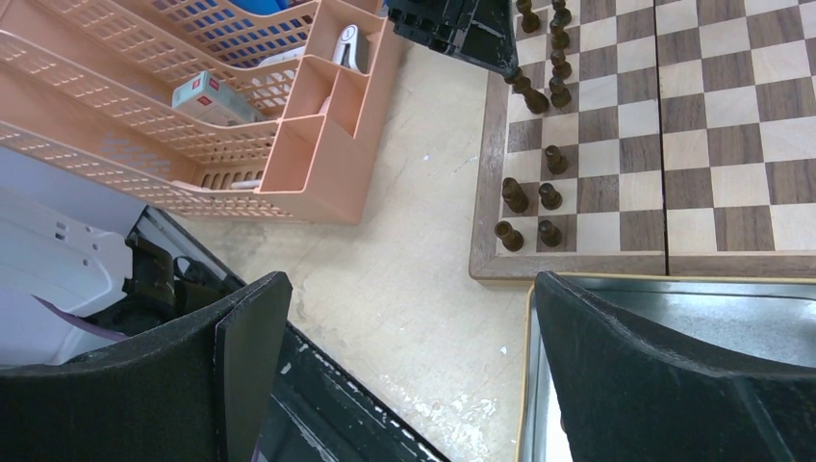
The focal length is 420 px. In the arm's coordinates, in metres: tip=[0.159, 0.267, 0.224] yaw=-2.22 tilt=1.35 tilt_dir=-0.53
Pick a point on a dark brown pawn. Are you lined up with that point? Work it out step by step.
Dark brown pawn: pixel (511, 238)
Where the gripper would land if it went straight down: (549, 356)
Offset right in the picture ≈ -0.007 m
Offset up in the picture ≈ 0.082 m
Picture right, in the arm's axes = (cos(yaw), sin(yaw)) = (cos(-2.22), sin(-2.22)) = (-0.605, -0.797)
Picture up, in the arm's axes = (-sin(yaw), cos(yaw)) = (0.797, -0.605)
Move = offset right × picture right + offset up × picture up = -0.007 × (-0.605, -0.797) + 0.082 × (0.797, -0.605) = (0.070, -0.044) m
Goal = tip + move = (0.159, 0.267) + (0.070, -0.044) = (0.229, 0.223) m
Length of the move = √(0.070² + (-0.044)²) = 0.083 m
Lined up (within 0.02 m)? 0.083 ≥ 0.02, so no
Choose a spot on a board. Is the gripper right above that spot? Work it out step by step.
Board: pixel (687, 185)
Where the gripper would land if it went straight down: (549, 356)
Offset right in the picture ≈ 0.116 m
Offset up in the picture ≈ 0.104 m
Picture right, in the arm's axes = (cos(yaw), sin(yaw)) = (cos(-2.22), sin(-2.22)) = (-0.605, -0.797)
Picture up, in the arm's axes = (-sin(yaw), cos(yaw)) = (0.797, -0.605)
Move = offset right × picture right + offset up × picture up = 0.116 × (-0.605, -0.797) + 0.104 × (0.797, -0.605) = (0.013, -0.155) m
Goal = tip + move = (0.159, 0.267) + (0.013, -0.155) = (0.172, 0.112) m
Length of the move = √(0.013² + (-0.155)²) = 0.156 m
Lined up (within 0.02 m)? 0.156 ≥ 0.02, so no
